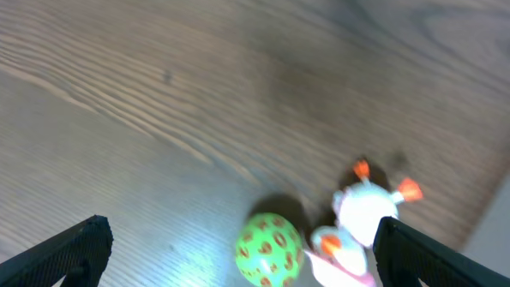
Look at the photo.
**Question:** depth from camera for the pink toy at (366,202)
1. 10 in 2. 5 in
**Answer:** 1

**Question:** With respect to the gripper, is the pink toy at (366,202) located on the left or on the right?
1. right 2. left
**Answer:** 1

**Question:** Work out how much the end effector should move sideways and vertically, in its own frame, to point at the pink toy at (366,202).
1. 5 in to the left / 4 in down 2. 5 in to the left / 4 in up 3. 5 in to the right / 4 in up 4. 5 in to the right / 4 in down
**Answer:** 4

